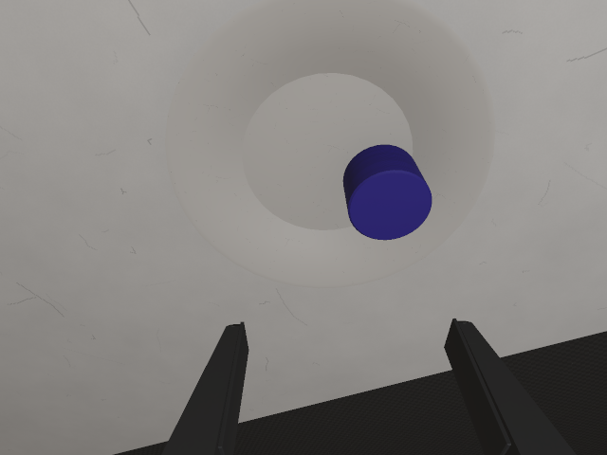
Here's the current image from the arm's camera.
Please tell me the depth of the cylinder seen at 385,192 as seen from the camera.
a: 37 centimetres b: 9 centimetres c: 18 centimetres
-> c
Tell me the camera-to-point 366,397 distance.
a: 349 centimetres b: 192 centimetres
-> b
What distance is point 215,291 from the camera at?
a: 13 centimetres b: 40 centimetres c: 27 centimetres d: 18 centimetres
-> c
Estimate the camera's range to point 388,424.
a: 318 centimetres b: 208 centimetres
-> b
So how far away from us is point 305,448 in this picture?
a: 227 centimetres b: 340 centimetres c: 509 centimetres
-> a
